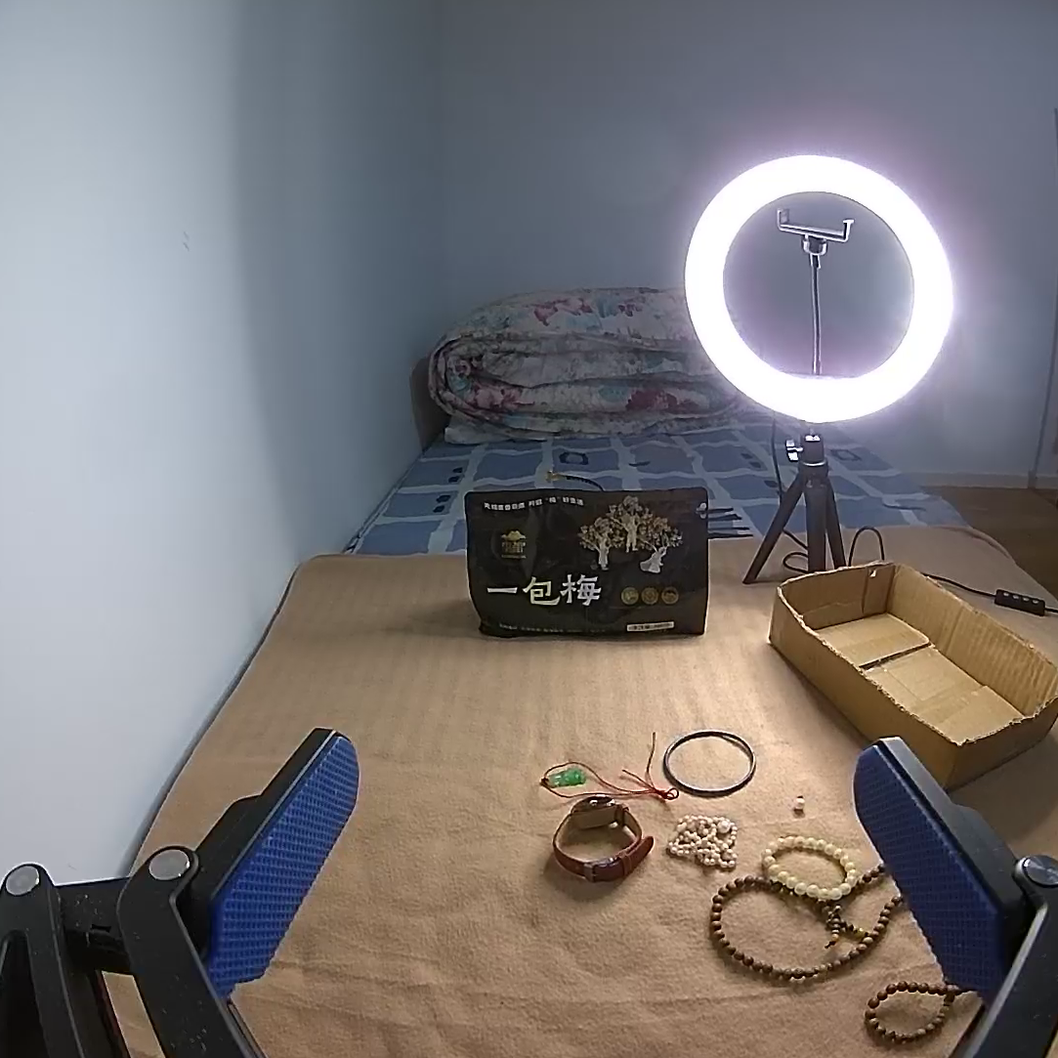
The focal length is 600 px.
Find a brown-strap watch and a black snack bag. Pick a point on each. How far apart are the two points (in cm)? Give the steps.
Brown-strap watch: pixel (601, 838), depth ~ 37.5 cm
Black snack bag: pixel (589, 563), depth ~ 57.6 cm
Difference in the image plane ~ 18.6 cm
Depth difference = 57.6 - 37.5 = 20.1 cm
Total distance = sqrt(difference in the image plane**2 + depth difference**2) = sqrt(18.6**2 + 20.1**2) = 27.4 cm
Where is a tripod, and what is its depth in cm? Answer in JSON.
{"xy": [815, 486], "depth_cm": 57.6}
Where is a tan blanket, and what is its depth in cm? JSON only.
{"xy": [443, 695], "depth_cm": 51.4}
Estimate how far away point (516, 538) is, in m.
0.572
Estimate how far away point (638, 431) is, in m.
1.313
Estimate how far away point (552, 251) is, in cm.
153.4
